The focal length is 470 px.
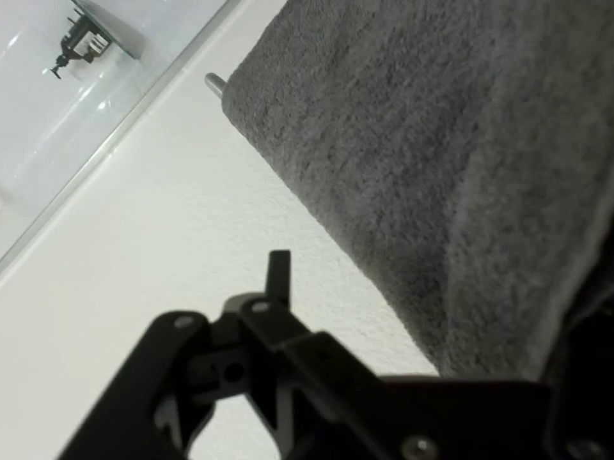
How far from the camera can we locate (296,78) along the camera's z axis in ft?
1.10

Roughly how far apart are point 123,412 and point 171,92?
0.88m

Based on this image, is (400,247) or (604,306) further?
(400,247)

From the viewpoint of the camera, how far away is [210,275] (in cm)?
45.6

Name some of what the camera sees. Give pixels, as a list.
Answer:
- bar (215, 84)

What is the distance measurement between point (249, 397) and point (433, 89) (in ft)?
0.50

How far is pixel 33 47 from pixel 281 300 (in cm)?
94.4

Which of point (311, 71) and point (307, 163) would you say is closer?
point (307, 163)

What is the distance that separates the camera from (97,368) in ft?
1.62

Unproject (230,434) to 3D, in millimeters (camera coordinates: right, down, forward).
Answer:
(-54, 146, 334)

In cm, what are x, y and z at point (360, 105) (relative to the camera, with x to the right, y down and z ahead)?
(2.9, -6.7, 25.2)

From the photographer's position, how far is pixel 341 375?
3.48 inches

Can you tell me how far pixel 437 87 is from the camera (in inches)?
8.07

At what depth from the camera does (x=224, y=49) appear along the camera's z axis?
0.80m

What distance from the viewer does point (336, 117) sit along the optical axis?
0.877 feet

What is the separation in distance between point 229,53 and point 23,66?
0.40 m

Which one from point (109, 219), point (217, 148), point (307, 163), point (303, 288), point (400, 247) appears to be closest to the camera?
point (400, 247)

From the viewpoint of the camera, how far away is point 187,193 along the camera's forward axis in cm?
59.4
